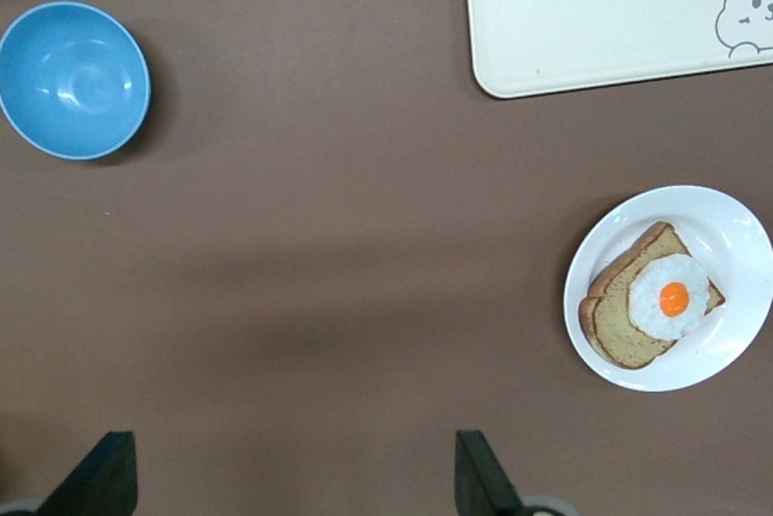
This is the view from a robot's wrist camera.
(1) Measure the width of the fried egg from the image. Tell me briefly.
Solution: The real-world width of the fried egg is close to 77 mm.
